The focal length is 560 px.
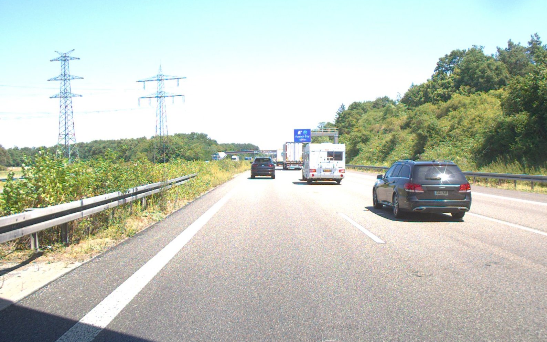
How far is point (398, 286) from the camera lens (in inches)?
265

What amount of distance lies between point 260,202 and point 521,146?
23.9 m

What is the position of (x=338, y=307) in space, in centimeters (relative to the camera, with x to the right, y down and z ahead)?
(67, 135, 578)

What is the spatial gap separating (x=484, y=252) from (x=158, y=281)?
17.8ft

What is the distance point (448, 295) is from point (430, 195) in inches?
263

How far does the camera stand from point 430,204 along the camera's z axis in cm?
1276

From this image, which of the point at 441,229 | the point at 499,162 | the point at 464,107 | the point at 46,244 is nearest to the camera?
the point at 46,244

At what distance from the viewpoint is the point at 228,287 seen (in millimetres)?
6727

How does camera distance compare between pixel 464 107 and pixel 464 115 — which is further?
pixel 464 107

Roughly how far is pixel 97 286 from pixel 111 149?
22.9 ft

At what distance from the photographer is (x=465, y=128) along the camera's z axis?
54118 mm

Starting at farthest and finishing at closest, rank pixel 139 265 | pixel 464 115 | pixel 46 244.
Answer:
pixel 464 115
pixel 46 244
pixel 139 265

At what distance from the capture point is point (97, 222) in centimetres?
1106

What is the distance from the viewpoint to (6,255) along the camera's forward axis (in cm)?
831

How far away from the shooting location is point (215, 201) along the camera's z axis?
794 inches

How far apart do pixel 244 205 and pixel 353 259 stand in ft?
33.2

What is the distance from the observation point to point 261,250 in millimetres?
9386

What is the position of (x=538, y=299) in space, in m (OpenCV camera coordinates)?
(2.90, 1.34, 6.08)

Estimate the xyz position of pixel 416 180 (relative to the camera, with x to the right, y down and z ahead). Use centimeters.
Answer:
(335, 20, 1296)

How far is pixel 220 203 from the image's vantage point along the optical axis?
757 inches

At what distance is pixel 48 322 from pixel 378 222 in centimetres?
952

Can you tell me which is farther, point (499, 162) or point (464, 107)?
point (464, 107)

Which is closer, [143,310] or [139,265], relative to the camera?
[143,310]
